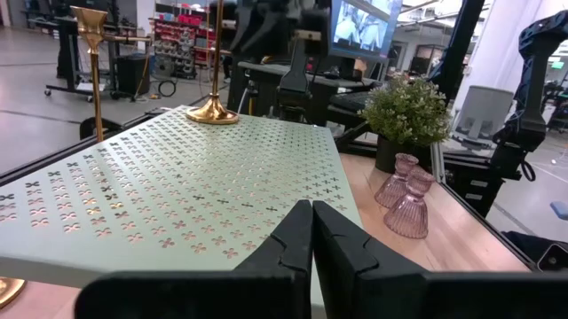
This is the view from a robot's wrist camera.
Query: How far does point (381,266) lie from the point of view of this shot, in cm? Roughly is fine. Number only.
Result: 6
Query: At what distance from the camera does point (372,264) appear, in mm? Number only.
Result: 61
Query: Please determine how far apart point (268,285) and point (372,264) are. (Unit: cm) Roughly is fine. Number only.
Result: 3
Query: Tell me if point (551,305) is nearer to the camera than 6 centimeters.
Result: Yes
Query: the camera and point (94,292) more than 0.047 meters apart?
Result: No
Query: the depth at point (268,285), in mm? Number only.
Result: 35
